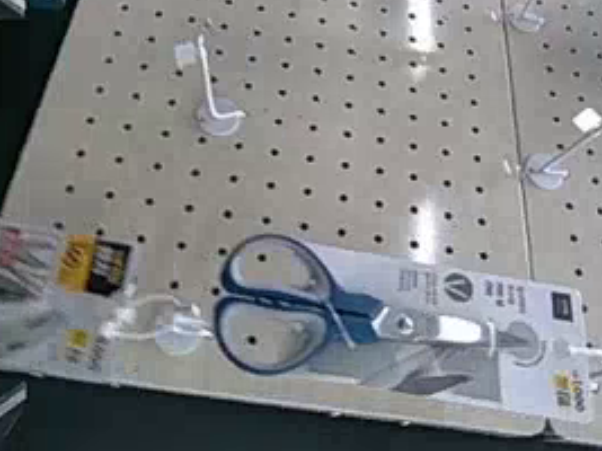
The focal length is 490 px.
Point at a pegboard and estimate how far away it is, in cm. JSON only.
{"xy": [355, 37], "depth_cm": 44.9}
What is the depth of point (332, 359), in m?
0.255
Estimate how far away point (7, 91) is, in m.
0.403
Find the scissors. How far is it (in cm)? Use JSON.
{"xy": [323, 314], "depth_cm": 25.5}
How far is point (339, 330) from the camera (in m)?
0.255
